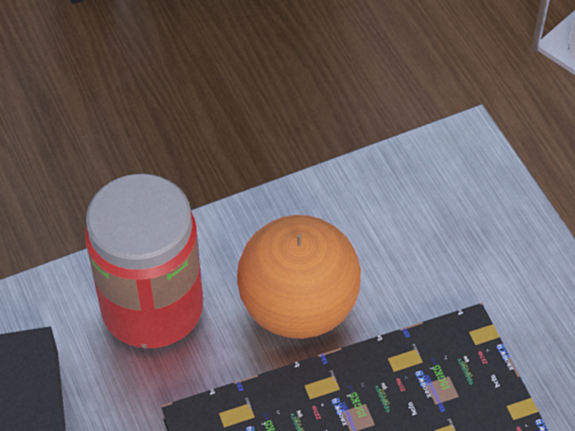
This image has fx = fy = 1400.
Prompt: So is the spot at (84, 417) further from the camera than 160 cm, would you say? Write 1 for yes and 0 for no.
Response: 0

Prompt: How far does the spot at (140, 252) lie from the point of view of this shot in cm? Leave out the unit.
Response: 82.0

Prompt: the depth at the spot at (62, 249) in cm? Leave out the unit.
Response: 202.0

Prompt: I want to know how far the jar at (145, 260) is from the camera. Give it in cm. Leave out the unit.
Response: 82.2

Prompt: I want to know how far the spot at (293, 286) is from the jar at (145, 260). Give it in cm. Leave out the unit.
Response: 9.6

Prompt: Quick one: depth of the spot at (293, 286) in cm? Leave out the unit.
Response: 85.7

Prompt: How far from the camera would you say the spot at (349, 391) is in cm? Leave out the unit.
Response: 87.0

